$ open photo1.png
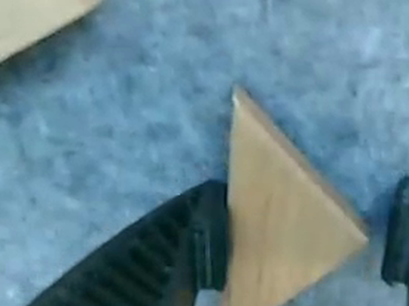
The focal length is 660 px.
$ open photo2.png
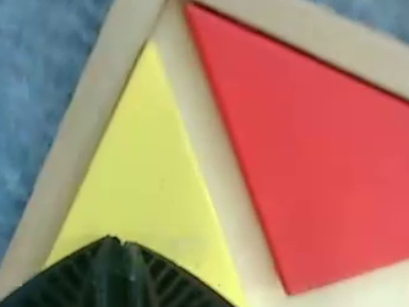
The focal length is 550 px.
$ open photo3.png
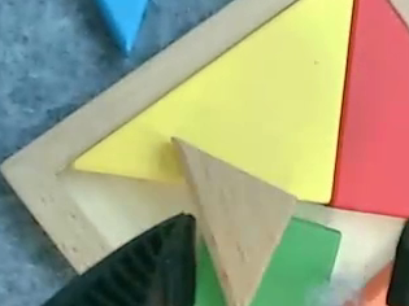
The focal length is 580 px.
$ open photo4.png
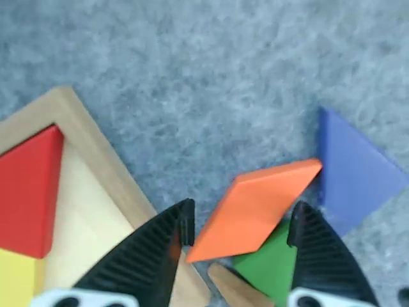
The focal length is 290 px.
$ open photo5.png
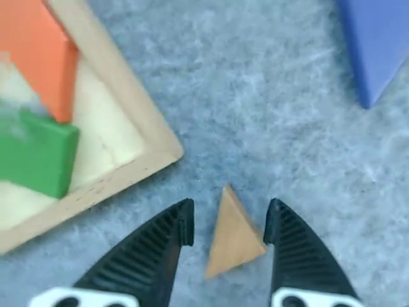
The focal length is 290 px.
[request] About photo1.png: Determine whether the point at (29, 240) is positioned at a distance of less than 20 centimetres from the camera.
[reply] Yep.
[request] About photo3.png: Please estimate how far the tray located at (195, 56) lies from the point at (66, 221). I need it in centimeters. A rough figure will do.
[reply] Straight line: 5 centimetres.
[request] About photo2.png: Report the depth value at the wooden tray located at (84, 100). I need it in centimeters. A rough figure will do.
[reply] The depth is 12 centimetres.
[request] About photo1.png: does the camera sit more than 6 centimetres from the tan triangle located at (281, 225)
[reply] Yep.
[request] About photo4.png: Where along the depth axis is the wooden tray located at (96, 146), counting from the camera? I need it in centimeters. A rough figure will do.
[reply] The wooden tray located at (96, 146) sits about 12 centimetres away.
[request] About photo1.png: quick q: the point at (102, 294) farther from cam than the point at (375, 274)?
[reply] Nope.
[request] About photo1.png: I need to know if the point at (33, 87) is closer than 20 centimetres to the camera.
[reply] Yep.
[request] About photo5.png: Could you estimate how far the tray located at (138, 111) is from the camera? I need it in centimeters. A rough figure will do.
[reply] Approximately 11 centimetres.
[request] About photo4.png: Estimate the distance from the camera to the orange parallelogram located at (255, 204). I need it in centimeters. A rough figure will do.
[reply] 12 centimetres.
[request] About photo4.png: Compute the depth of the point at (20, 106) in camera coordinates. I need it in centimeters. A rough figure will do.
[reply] 12 centimetres or so.
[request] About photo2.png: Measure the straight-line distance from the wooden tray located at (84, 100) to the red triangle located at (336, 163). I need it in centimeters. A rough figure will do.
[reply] ~6 centimetres
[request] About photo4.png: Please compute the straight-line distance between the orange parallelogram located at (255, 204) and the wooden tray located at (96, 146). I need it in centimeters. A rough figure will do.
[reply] Around 7 centimetres.
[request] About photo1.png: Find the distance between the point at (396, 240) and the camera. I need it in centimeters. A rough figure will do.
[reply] About 11 centimetres from the camera.
